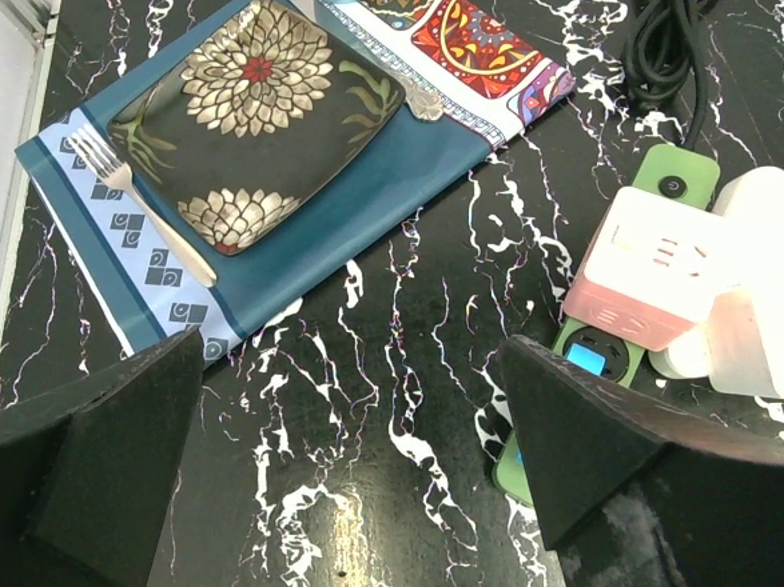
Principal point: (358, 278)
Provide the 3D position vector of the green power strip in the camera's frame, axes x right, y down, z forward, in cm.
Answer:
20.7, -6.8, 33.4
